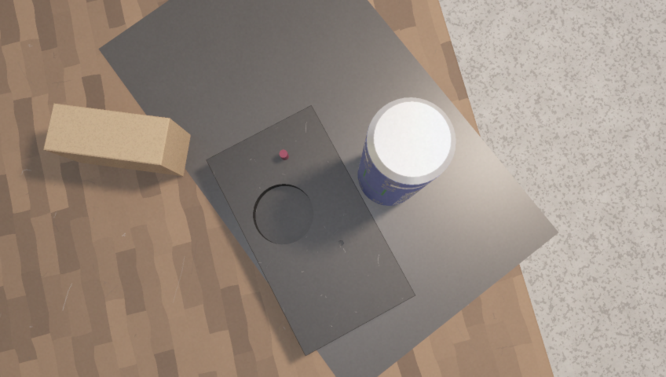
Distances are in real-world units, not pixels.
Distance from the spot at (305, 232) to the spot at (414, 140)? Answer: 0.150 m
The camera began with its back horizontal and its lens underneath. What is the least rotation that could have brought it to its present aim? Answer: 8°
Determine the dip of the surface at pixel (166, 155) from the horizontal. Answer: 89°
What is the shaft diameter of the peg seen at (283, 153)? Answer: 0.006 m
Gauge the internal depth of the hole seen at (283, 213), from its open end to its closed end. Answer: 0.012 m
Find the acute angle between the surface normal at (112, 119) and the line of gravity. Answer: 0°
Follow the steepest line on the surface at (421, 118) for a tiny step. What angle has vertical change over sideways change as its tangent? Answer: 0°
